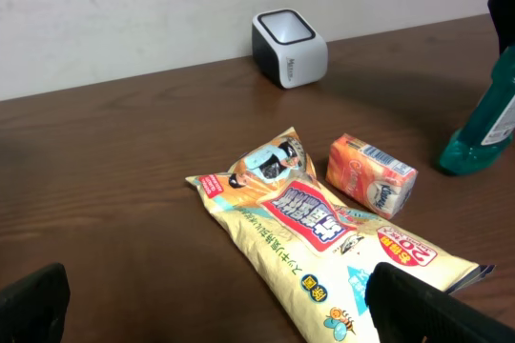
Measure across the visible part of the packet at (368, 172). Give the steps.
Actual size ~ 5.2 cm
Edges: (354, 199), (381, 150)
Size in the image = sqrt((381 - 354)**2 + (199 - 150)**2) = 56 px
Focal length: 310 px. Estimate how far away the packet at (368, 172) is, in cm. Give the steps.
Depth = focal length * actual size / size in the image = 310 * 5.2 / 56 = 28.8 cm
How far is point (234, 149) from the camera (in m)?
0.386
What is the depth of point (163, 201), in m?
0.328
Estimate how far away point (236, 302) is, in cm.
23.9
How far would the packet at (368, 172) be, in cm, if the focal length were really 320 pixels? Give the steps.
Depth = focal length * actual size / size in the image = 320 * 5.2 / 56 = 29.7 cm
